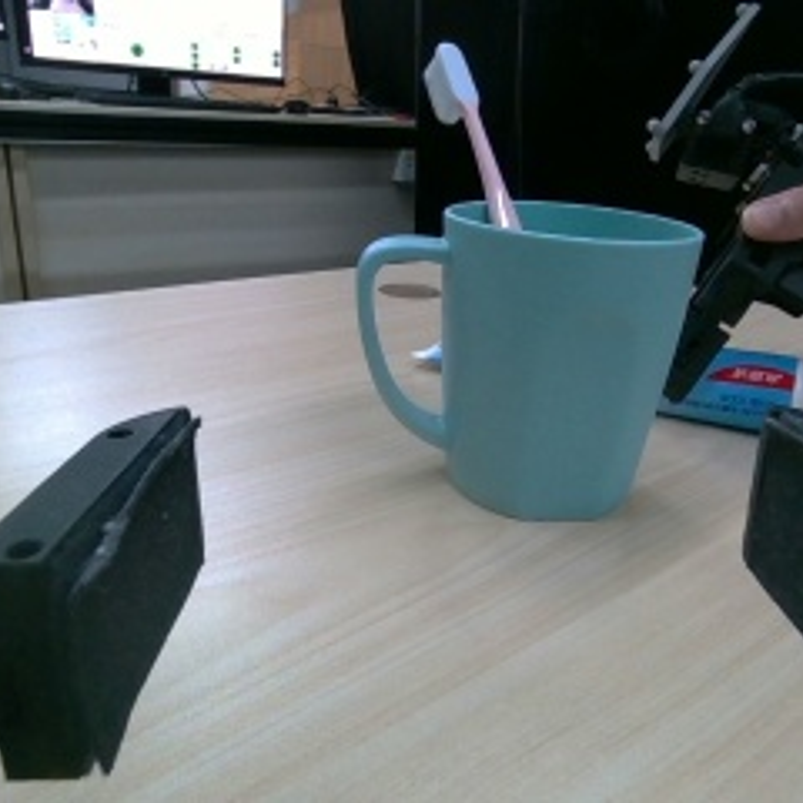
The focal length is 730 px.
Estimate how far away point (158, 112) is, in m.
1.146
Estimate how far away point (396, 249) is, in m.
0.243
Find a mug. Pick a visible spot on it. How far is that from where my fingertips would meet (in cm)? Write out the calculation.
Where the fingertips would meet: pixel (464, 450), depth ≈ 11.4 cm
Mug: pixel (563, 359), depth ≈ 22.9 cm
Forward = object depth − fingertip depth = 22.9 − 11.4 = 11.5 cm
Right of the fingertips ≈ 4.1 cm
Down from the fingertips ≈ -2.1 cm
Straight-line distance = √(forward² + right² + down²) = √(11.5² + 4.1² + (-2.1)²) = 12.4 cm
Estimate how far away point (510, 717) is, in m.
0.174
